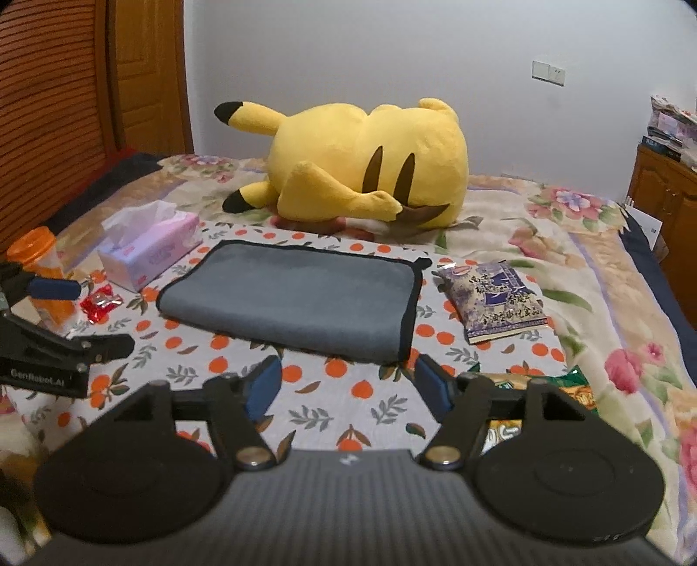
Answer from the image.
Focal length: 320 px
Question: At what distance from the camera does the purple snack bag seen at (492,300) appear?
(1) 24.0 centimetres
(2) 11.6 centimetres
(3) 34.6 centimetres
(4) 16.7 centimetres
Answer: 3

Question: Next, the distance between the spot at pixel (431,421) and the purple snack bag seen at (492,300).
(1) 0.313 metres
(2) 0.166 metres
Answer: 2

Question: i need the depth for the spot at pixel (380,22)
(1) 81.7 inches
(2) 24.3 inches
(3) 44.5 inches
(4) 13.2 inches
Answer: 3

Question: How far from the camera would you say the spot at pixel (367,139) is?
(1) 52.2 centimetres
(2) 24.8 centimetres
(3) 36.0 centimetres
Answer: 1

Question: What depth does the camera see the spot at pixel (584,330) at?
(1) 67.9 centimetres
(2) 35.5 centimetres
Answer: 2

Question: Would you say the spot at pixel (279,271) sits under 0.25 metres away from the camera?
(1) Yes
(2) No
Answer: 2

